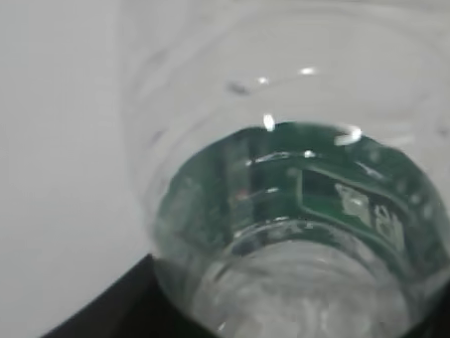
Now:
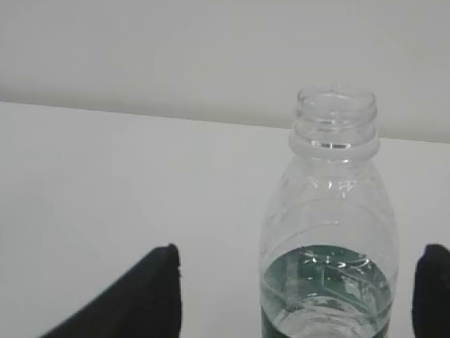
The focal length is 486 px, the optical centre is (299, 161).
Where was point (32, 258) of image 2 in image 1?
out of view
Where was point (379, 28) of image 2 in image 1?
out of view
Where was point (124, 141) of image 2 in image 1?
[34, 8]
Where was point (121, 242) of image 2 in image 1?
[4, 140]
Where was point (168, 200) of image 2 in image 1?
[84, 83]
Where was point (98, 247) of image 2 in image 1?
out of view
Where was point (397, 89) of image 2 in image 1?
out of view
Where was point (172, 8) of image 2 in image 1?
out of view
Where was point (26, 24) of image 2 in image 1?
out of view
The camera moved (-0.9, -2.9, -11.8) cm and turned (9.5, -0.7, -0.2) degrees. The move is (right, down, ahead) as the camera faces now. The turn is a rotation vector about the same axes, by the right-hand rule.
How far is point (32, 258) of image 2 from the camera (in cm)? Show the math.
Same point in image 1: out of view, so can't triangulate
Depth ≈ 33.5 cm
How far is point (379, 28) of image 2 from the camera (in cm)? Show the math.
Same point in image 1: out of view, so can't triangulate
Depth ≈ 44.9 cm
